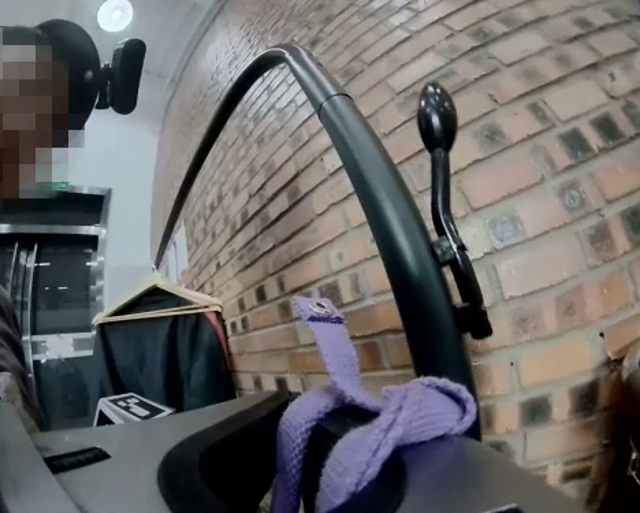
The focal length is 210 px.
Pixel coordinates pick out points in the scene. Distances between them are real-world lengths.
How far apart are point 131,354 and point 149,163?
10.642 feet

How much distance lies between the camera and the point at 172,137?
1.669 meters

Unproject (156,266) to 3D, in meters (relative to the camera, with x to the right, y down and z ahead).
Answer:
(-0.613, 0.020, 0.640)

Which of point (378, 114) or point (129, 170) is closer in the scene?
point (378, 114)

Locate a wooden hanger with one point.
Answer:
(156, 281)

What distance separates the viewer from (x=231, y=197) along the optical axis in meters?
0.673

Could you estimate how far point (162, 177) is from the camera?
1792 mm

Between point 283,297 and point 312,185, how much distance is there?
260 mm

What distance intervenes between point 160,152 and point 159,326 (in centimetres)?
280.3

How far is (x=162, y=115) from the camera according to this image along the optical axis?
284.8cm

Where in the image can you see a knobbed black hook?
(442, 208)

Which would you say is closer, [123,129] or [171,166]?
[171,166]

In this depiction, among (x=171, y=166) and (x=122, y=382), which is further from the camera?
(x=171, y=166)

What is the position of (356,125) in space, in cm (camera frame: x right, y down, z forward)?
(2.6, -8.9, 13.2)

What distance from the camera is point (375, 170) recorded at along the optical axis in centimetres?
11.8

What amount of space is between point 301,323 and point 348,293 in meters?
0.134

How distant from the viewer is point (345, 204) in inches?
15.23

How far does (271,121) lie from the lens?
22.20 inches

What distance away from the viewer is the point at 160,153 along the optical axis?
2.178 metres

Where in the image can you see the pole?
(387, 227)
